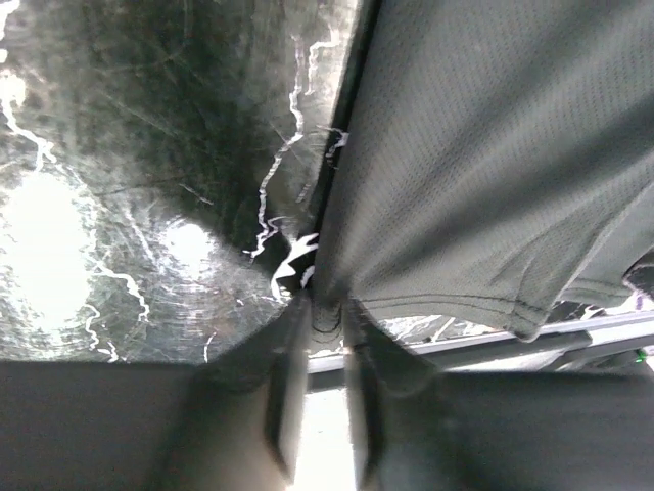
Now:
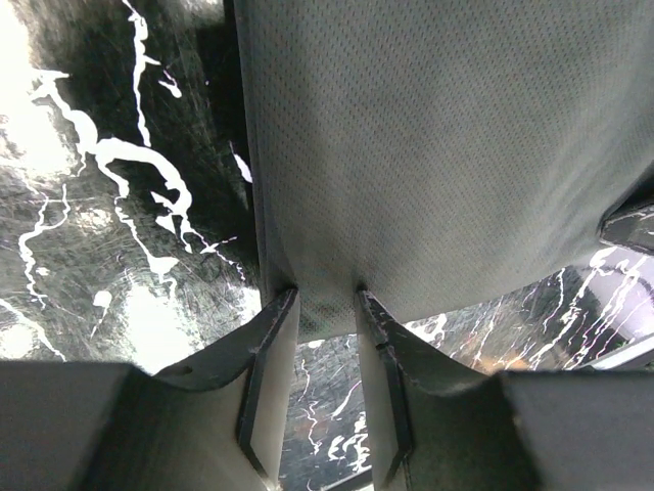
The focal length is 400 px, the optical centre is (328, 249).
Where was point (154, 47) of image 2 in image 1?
moved
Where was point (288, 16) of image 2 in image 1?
moved
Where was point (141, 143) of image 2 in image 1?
out of view
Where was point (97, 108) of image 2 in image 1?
moved
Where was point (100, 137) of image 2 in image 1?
out of view
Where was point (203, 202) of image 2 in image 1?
moved
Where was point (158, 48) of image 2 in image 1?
moved
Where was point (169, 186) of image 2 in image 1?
out of view
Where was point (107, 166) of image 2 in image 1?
out of view
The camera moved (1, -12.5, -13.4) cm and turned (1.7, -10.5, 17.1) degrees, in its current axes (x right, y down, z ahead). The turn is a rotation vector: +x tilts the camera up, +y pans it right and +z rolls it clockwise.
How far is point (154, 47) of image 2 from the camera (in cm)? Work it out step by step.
In image 1: it moved, so can't triangulate
Depth ≈ 8.6 cm
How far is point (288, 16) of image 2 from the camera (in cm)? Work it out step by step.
In image 1: it moved, so can't triangulate
Depth ≈ 8.9 cm
